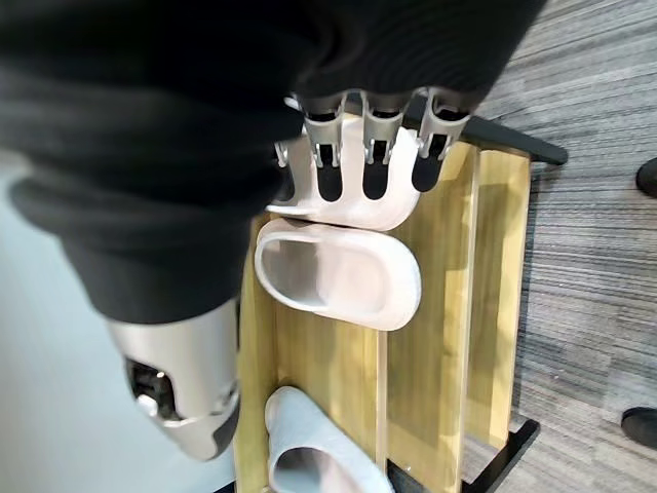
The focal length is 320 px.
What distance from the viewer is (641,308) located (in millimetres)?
461

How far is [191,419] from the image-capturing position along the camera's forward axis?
6.1cm

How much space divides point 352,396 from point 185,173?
33.1 centimetres

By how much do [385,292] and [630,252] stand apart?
46.1cm

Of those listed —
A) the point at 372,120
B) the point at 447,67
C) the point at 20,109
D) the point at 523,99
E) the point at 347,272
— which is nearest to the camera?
the point at 20,109

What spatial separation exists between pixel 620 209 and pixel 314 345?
492mm

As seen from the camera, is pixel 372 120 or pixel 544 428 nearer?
pixel 372 120

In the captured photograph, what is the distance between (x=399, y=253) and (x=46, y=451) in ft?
1.332

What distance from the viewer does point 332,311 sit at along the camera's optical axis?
300mm

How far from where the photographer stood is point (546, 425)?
0.571m

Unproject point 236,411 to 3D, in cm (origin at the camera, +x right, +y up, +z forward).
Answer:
(-1.7, -3.3, 7.0)

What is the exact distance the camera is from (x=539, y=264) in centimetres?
55.7

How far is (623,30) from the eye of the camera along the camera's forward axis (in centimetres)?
43.5

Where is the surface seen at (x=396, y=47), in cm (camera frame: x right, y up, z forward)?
(1.5, 4.0, 5.9)

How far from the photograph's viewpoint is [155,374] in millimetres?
54

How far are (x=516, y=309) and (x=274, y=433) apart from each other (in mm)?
426

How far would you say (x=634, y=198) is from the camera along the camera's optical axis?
0.452 meters

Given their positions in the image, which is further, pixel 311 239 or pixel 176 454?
pixel 176 454

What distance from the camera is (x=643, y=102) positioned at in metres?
0.432

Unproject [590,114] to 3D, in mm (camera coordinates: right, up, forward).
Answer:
(419, 224, 479)

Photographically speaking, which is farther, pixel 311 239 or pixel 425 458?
pixel 425 458

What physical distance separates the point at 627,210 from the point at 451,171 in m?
0.297

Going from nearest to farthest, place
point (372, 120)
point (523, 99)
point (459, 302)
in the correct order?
1. point (372, 120)
2. point (459, 302)
3. point (523, 99)
